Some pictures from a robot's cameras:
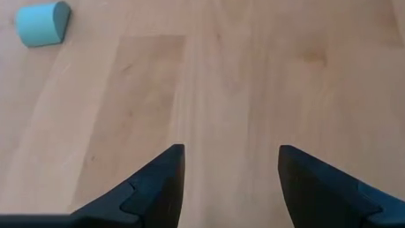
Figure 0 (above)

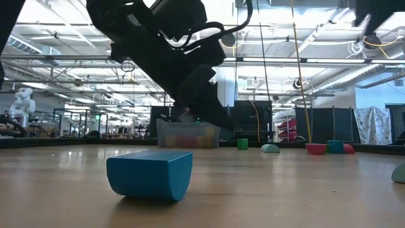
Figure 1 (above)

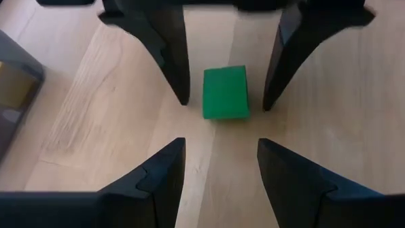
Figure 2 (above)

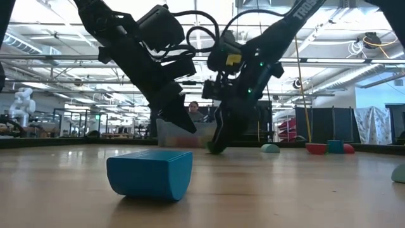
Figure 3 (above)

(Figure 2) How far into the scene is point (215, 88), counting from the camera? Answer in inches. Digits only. 5.7
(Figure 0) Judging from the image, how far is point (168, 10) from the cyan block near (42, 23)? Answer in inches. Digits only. 3.6
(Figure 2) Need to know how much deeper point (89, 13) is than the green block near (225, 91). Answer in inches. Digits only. 3.7
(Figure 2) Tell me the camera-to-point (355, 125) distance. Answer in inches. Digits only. 5.6
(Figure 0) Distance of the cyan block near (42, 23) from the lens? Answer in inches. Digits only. 8.2
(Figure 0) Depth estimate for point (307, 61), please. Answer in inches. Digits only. 7.0
